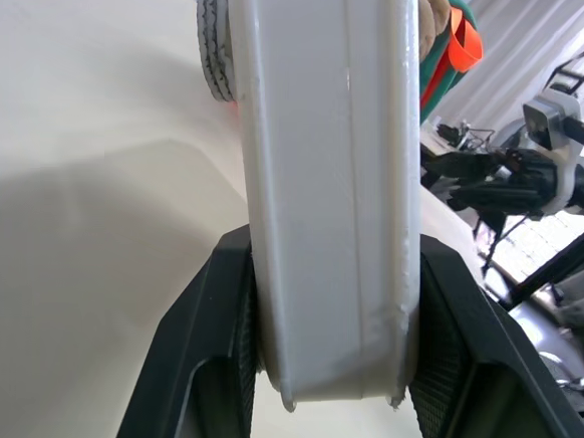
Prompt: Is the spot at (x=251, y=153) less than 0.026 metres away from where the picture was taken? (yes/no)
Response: no

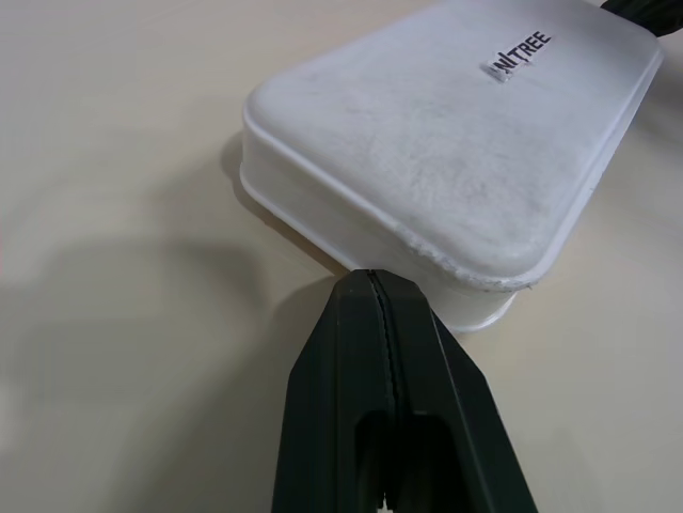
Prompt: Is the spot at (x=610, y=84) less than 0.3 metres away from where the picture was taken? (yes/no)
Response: yes

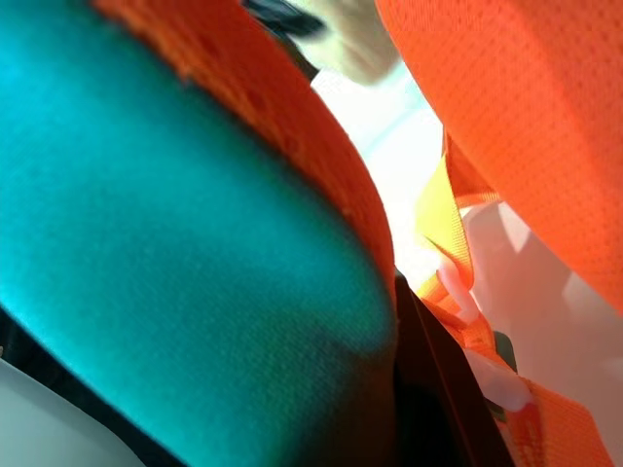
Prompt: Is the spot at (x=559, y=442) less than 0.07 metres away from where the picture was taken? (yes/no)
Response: no

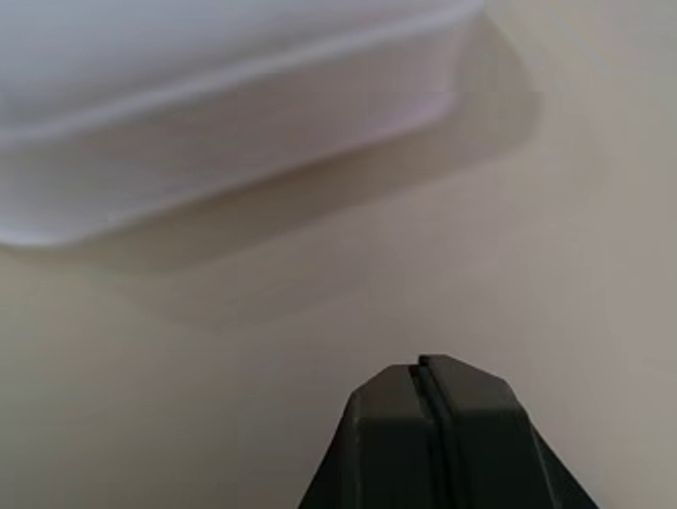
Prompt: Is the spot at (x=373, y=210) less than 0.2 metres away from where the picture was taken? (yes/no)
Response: yes

